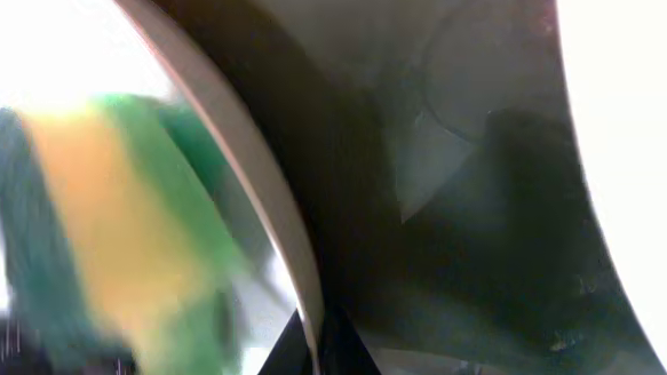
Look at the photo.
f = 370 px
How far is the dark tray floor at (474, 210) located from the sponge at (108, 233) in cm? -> 11.4
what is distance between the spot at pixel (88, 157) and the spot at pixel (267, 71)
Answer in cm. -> 7.1
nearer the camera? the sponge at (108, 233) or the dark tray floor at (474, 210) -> dark tray floor
